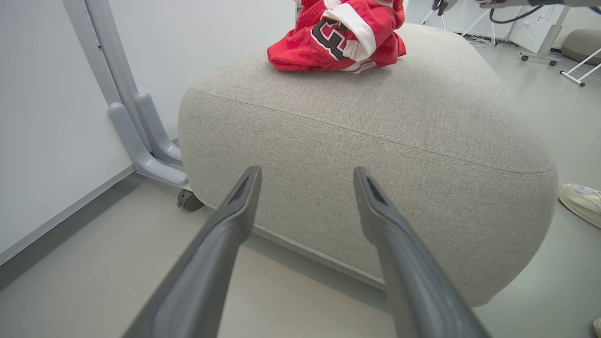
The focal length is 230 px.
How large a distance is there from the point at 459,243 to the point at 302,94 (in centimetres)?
26.0

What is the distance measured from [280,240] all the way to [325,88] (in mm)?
271

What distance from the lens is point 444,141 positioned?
0.25 metres

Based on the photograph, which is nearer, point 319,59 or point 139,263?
point 319,59

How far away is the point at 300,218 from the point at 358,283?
22.5 centimetres

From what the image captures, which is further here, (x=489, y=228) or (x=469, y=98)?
(x=469, y=98)

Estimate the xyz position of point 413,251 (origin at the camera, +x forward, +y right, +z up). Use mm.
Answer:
(65, 32, -26)

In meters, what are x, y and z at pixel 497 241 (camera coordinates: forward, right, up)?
(0.243, 0.214, -0.087)

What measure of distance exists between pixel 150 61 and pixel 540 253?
3.397 feet

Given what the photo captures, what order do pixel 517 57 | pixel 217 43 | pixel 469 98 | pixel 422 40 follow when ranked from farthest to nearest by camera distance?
pixel 517 57 → pixel 217 43 → pixel 422 40 → pixel 469 98

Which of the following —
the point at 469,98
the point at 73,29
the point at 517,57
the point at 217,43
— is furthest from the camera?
the point at 517,57

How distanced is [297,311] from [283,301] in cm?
3.1

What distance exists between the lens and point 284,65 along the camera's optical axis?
332mm

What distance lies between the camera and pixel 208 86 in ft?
1.16

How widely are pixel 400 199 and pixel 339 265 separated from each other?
181mm

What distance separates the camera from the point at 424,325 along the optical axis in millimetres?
51

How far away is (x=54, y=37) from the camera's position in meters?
0.37

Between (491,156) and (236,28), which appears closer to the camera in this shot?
(491,156)

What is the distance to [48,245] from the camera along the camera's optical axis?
18.35 inches

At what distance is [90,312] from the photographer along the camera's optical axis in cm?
37.7

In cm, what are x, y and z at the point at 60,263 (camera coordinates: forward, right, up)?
(43.9, -49.3, -20.8)

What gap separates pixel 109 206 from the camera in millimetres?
560

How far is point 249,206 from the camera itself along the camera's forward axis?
0.285 feet
